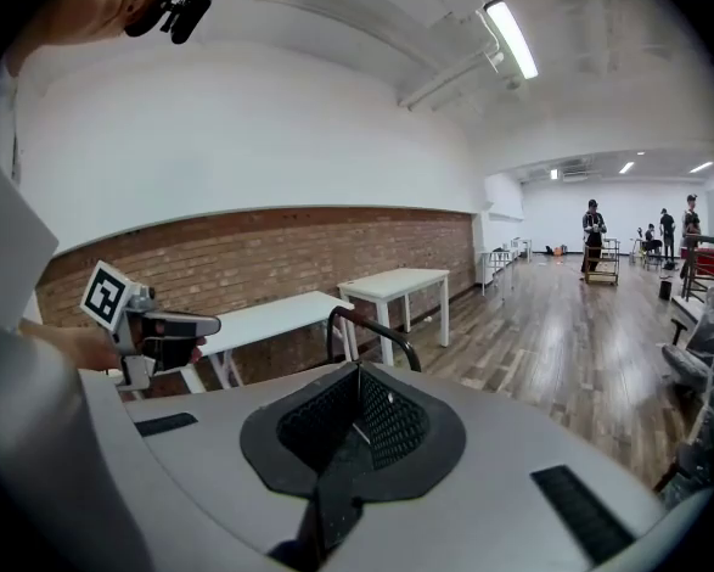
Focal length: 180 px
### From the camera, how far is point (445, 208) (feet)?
7.0

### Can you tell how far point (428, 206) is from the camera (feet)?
6.3

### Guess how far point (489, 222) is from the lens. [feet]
9.5

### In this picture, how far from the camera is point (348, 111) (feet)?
4.2

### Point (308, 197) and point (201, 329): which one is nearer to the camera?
point (201, 329)

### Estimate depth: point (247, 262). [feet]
3.9

